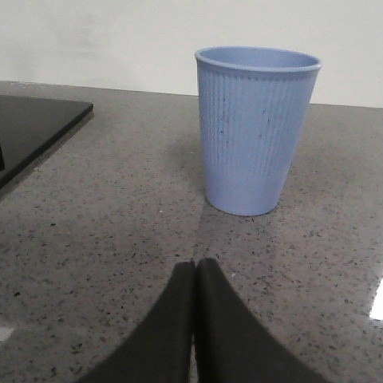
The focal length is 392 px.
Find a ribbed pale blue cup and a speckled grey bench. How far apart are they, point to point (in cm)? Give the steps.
Ribbed pale blue cup: at (255, 128), depth ≈ 24.1 cm
Speckled grey bench: at (102, 240), depth ≈ 24.9 cm
Difference in the image plane ≈ 11.8 cm
Depth difference = 24.9 − 24.1 = 0.8 cm
Distance = √(difference in the image plane² + depth difference²) = √(11.8² + 0.8²) = 11.8 cm
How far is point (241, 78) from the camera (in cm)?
22.6
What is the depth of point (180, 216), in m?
0.278
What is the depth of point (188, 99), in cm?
55.3
